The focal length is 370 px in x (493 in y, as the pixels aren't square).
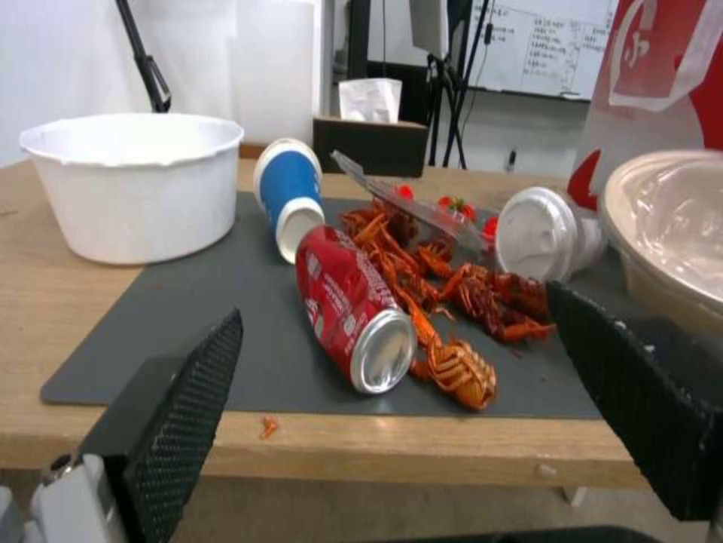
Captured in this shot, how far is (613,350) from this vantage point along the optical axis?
0.284 ft

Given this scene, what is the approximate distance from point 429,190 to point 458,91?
1529 millimetres

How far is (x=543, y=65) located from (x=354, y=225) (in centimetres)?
266.5

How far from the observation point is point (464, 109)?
2.80 metres

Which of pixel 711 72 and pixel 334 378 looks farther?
pixel 711 72

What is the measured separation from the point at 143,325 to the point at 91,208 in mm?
120

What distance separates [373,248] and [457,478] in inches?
8.40

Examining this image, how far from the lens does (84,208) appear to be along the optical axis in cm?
36.2

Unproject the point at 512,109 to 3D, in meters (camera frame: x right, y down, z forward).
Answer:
(1.184, -0.961, 2.814)

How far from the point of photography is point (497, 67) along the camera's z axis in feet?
8.29

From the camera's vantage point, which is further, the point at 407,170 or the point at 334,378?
the point at 407,170

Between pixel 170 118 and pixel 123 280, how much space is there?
0.24m

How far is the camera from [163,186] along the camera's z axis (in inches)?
14.38

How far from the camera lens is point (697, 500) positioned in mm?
68

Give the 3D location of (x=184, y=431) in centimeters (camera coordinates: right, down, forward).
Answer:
(-4.0, 2.6, 8.2)

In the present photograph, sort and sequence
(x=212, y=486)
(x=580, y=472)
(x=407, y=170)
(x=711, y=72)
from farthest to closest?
(x=212, y=486)
(x=407, y=170)
(x=711, y=72)
(x=580, y=472)

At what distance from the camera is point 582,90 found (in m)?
2.61

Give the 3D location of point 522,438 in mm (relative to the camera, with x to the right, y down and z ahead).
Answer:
(115, 86, 256)

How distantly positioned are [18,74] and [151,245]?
2.190ft

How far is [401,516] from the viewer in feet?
3.58

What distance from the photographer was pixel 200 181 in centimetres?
38.9

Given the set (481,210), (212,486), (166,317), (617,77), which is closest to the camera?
(166,317)

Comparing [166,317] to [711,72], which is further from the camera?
[711,72]
